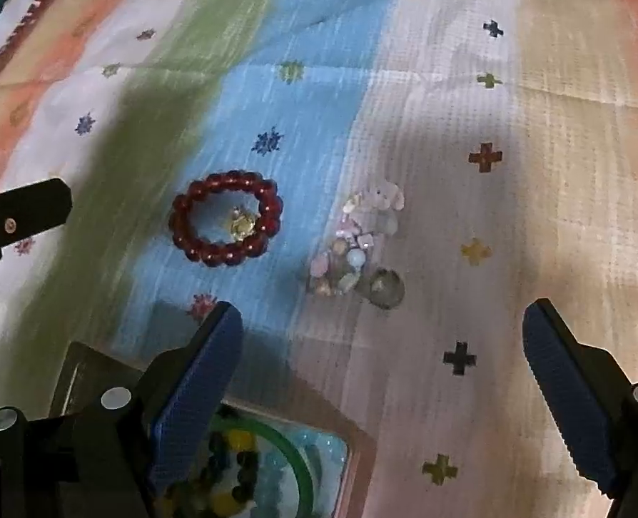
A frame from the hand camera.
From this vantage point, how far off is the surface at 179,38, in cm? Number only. 35.4
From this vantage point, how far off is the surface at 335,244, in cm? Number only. 24.3
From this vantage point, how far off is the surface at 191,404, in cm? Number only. 8.9
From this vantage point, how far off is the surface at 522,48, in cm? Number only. 25.9
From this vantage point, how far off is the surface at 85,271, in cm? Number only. 27.4
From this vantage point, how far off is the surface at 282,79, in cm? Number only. 30.0
